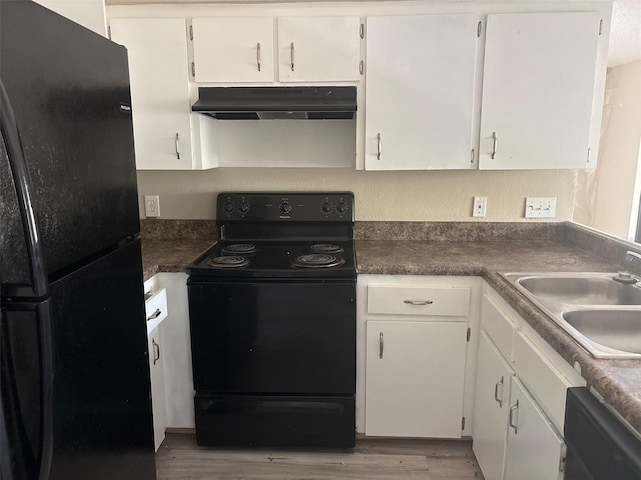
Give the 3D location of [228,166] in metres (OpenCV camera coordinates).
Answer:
(-0.50, -0.40, 2.58)

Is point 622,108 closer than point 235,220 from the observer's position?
No

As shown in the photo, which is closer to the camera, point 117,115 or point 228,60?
point 117,115

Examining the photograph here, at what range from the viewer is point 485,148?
7.23 feet

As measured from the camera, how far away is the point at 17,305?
0.86 m

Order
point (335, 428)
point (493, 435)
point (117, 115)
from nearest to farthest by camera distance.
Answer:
point (117, 115)
point (493, 435)
point (335, 428)

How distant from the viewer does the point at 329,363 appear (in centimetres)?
211

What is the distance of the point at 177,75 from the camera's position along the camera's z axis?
86.7 inches

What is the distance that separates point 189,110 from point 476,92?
133cm

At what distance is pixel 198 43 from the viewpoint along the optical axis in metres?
2.17

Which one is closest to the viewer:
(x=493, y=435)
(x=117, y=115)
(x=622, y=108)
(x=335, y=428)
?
(x=117, y=115)

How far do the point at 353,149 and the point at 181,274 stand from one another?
1099 mm

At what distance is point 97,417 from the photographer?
3.88ft

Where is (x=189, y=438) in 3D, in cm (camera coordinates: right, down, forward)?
(-64, 98, 234)

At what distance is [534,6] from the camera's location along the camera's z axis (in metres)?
2.11

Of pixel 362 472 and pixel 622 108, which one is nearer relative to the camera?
pixel 362 472

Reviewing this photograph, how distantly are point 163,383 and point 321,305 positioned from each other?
0.83m

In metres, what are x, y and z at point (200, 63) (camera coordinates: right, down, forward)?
(-0.55, -0.81, 2.19)

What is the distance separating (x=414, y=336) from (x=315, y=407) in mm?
546

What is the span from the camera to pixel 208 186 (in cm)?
264

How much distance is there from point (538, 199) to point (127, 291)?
6.91ft

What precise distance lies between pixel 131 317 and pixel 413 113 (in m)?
1.50

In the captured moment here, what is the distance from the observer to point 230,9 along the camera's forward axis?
2.18m
